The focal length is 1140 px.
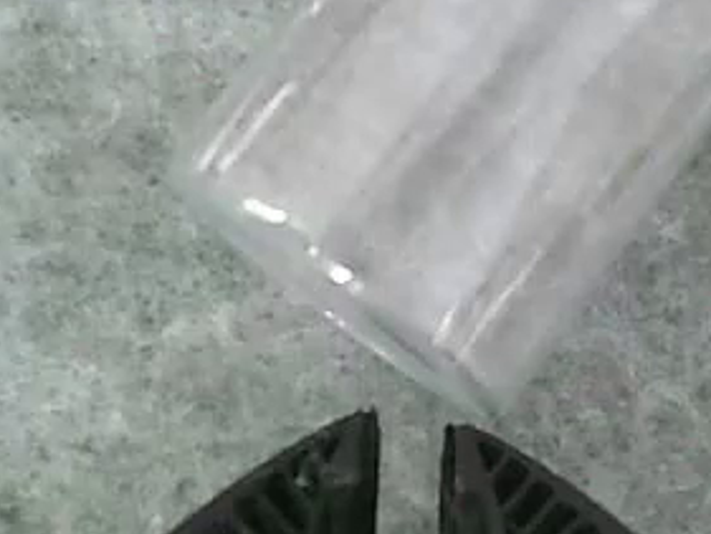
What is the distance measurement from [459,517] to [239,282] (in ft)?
0.128

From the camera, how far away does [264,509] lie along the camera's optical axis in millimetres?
110

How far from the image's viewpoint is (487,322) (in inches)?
5.36

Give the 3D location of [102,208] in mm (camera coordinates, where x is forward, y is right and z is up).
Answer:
(136, -29, 7)

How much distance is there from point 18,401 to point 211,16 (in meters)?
0.049

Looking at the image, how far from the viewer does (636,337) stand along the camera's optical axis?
0.137m

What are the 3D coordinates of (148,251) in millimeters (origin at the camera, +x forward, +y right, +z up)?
(136, -24, 2)

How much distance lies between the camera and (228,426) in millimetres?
135

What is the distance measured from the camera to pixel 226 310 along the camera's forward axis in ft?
0.446

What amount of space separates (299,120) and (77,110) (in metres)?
0.025

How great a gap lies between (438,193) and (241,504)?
0.151 feet

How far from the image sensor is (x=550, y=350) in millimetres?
137

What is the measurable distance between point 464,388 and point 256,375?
2.4 cm

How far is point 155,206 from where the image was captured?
13.7cm

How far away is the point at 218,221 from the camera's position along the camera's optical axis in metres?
0.136

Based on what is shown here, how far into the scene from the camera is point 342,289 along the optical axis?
0.135 metres

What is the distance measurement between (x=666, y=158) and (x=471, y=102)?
0.083 feet

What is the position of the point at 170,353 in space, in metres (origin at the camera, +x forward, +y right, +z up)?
(0.135, -0.021, -0.010)
